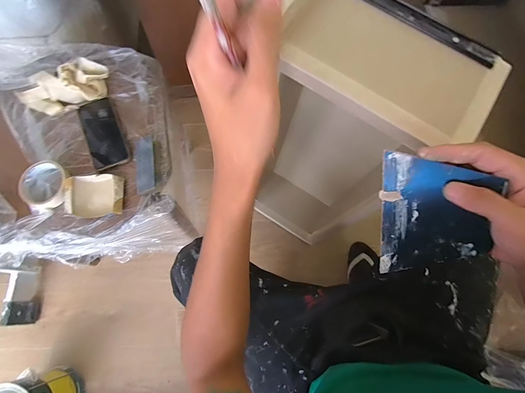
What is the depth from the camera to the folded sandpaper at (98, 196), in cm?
52.2
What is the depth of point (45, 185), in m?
0.516
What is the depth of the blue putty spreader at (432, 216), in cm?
27.8
